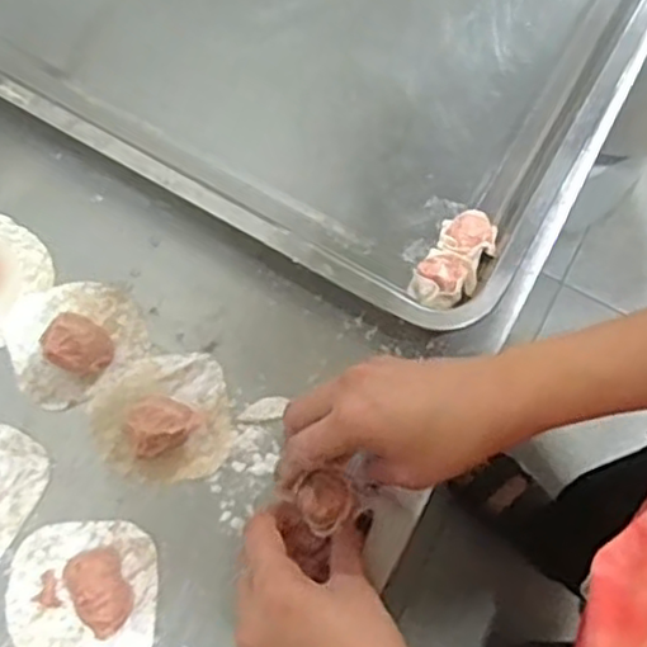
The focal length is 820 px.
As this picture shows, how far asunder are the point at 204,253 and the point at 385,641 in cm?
26.3

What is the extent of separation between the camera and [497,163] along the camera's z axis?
0.54 metres

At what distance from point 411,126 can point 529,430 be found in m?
0.26

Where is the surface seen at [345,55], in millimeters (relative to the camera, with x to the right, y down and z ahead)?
(17, -199, 585)

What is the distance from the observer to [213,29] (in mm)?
601

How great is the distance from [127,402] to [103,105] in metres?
0.21

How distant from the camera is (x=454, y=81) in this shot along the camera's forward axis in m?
0.57

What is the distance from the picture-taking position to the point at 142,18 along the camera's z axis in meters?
0.60

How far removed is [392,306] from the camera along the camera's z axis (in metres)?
0.47

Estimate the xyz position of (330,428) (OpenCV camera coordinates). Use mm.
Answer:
(5, 50, 420)

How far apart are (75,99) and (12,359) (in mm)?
182

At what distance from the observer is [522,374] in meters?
0.40

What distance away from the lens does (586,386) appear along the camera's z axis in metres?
0.38

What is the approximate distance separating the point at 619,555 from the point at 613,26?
39.7cm

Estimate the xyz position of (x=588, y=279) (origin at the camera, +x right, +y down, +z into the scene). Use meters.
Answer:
(0.451, -0.076, 1.352)

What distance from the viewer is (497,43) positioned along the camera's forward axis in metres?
0.57

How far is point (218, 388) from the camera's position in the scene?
20.10 inches
